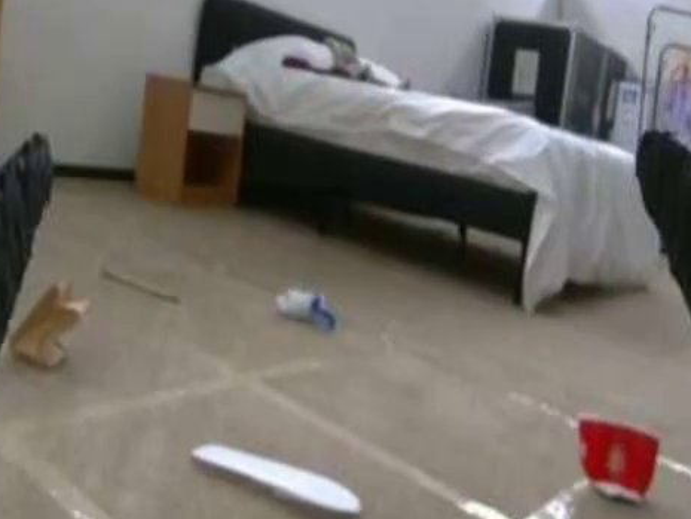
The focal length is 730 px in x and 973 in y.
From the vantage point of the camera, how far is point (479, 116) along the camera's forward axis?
2833 mm

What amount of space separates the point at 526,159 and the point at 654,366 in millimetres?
681

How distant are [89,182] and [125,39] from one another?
0.548 m

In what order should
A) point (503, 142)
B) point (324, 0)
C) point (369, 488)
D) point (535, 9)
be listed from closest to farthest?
point (369, 488) < point (503, 142) < point (324, 0) < point (535, 9)

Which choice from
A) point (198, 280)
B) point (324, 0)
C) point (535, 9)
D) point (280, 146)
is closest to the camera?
point (198, 280)

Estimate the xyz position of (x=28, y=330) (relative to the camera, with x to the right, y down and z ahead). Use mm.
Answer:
(-574, 96, 1284)

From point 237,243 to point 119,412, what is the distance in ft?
4.967

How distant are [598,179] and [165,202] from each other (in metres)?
1.844

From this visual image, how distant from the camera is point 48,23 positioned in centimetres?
301.0

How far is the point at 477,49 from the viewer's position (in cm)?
606.8

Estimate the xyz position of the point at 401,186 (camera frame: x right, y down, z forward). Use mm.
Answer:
(231, -237, 3032)

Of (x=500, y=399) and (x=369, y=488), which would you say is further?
(x=500, y=399)

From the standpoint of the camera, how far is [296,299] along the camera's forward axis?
1922 millimetres

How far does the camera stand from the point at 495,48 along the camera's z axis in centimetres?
602.2

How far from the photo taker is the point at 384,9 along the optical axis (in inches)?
194.09

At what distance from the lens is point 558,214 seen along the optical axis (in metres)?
2.665

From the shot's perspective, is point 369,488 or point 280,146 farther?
point 280,146

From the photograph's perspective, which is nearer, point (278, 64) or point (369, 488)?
point (369, 488)

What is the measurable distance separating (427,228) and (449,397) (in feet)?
8.450

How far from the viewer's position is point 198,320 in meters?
1.729

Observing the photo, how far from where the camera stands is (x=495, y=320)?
241.8cm

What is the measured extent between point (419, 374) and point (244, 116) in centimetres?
196.1

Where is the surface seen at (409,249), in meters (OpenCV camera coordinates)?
(0.295, -0.048, 3.450)
